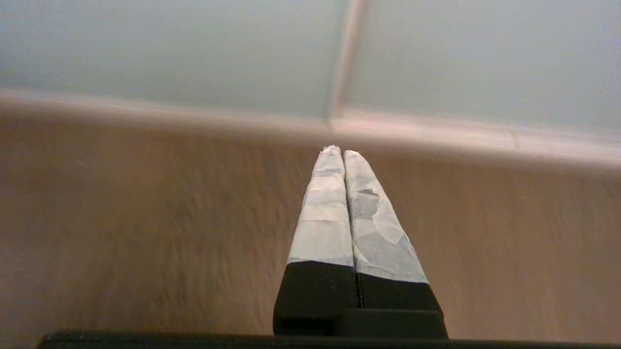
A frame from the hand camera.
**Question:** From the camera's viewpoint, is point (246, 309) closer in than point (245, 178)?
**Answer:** Yes.

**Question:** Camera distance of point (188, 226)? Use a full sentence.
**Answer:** Point (188, 226) has a depth from the camera of 28.0 inches.

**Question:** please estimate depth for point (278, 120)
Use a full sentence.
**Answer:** The distance between the lens and point (278, 120) is 29.1 inches.

